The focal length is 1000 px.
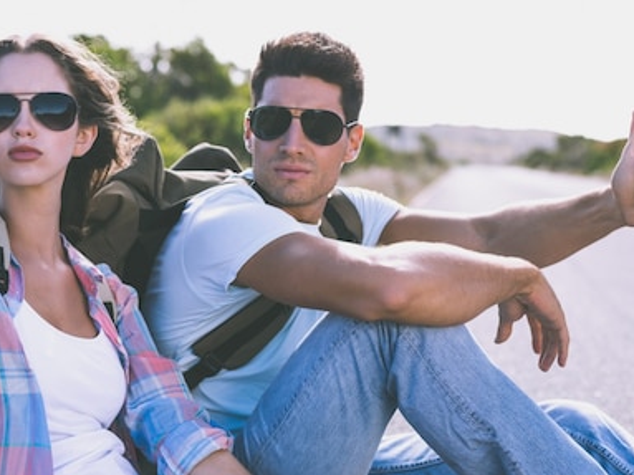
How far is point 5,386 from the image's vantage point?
2.19m

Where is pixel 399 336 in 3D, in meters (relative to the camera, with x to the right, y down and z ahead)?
(0.21, 0.25, 2.55)

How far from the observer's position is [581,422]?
9.71ft

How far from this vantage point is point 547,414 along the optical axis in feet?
8.99

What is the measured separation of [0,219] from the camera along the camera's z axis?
2.48 m

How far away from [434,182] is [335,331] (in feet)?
144

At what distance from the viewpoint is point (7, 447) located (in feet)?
7.10

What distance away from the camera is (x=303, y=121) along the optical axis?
3.31 meters

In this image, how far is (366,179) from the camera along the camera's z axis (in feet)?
80.5

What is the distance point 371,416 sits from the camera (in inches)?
105

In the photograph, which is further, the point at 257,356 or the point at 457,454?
the point at 257,356

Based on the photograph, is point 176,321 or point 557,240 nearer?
point 176,321

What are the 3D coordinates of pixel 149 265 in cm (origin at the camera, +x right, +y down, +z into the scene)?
(-52, 9, 308)

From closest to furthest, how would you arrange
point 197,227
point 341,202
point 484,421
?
point 484,421
point 197,227
point 341,202

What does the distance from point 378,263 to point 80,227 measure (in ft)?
3.01

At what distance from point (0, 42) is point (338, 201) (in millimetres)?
1395

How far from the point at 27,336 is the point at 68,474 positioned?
0.34 m

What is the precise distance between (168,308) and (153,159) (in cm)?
48

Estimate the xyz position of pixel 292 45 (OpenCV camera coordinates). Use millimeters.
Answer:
(-83, -636, 3319)

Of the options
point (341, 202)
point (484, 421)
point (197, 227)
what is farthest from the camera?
point (341, 202)

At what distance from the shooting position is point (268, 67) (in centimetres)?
339

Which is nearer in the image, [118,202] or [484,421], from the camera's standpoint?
[484,421]

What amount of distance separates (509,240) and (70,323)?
74.6 inches
